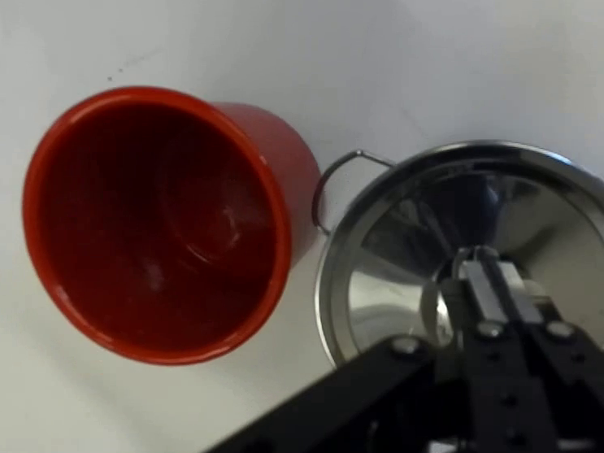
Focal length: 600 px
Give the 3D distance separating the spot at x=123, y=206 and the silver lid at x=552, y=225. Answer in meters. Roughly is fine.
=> 0.17
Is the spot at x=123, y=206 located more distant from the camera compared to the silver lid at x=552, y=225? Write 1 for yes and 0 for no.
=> 1
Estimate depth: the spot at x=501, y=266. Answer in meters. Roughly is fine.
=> 0.16
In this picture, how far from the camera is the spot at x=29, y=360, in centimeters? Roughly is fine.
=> 33
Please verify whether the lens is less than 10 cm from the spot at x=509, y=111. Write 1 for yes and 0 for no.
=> 0
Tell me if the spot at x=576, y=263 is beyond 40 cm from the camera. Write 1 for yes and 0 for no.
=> 0
